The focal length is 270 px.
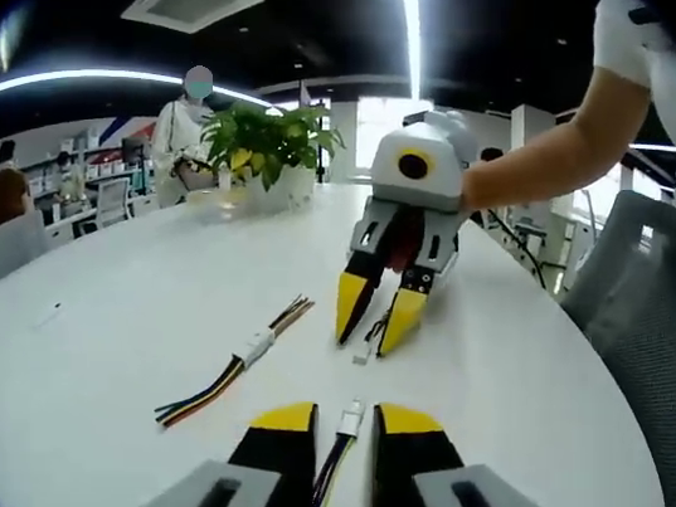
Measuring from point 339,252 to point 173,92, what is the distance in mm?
5723

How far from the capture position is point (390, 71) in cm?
409.9

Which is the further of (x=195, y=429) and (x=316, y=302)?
(x=316, y=302)

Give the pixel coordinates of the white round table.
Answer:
[113,296]

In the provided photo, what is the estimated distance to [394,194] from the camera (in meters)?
0.215

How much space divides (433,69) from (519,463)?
5.106m

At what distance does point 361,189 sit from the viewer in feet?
4.580

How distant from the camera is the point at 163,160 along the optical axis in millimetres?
1102

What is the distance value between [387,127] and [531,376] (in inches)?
225.34

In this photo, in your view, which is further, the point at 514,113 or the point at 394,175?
the point at 514,113

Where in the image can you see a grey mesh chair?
[655, 334]

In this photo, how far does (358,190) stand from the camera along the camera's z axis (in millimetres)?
1331

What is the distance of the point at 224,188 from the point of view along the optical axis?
753 mm

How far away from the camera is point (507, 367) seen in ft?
0.472

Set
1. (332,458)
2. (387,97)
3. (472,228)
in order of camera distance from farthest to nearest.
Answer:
(387,97), (472,228), (332,458)

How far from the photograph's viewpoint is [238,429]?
0.104 meters

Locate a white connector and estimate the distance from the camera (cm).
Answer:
(351,418), 11.1 cm

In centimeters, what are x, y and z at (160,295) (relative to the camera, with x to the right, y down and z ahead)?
(-19.1, 3.9, 23.6)

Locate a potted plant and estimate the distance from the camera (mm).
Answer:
[264,151], 575 mm

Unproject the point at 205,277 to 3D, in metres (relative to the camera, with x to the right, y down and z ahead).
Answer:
(-0.155, 0.025, 0.283)

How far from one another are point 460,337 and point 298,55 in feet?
16.563
